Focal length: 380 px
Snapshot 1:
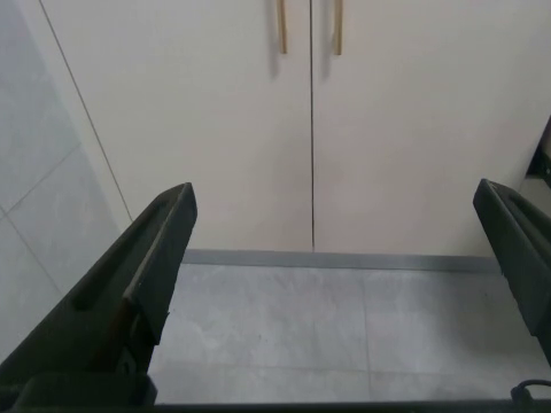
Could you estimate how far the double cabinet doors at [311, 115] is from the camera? 678 mm
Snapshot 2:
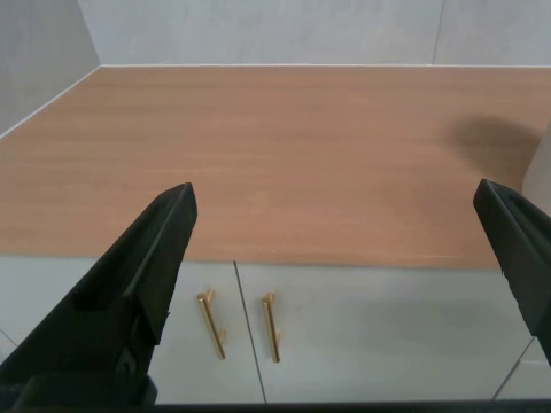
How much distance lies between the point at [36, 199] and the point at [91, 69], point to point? 515 mm
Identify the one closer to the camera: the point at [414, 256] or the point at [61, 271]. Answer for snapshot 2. the point at [414, 256]
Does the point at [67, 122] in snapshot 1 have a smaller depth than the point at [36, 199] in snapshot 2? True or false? false
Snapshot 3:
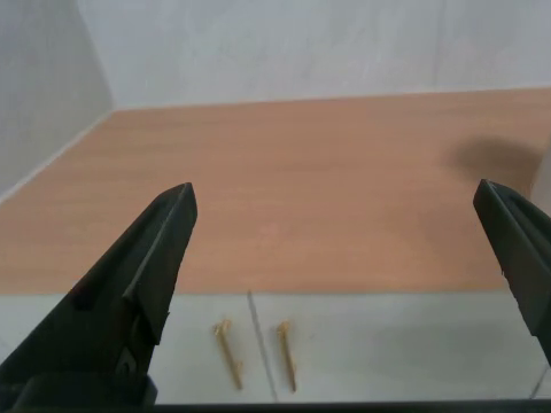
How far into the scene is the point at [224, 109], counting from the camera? 935 mm
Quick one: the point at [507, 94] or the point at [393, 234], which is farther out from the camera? the point at [507, 94]
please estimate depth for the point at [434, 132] 724 mm
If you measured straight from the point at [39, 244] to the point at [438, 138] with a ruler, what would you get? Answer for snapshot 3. 693 mm
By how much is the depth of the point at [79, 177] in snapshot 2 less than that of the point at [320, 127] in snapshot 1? 118 mm
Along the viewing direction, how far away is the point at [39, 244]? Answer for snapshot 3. 559 mm
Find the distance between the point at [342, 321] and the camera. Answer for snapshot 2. 520 mm
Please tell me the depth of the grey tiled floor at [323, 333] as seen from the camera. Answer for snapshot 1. 869 mm
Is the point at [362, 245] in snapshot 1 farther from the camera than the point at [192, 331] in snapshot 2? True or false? true
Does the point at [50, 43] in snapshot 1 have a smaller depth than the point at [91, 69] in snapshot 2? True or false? true
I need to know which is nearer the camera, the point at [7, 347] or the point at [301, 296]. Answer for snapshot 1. the point at [7, 347]
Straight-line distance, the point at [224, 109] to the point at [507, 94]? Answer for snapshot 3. 683 mm
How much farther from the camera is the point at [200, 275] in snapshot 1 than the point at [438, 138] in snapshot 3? 340 mm
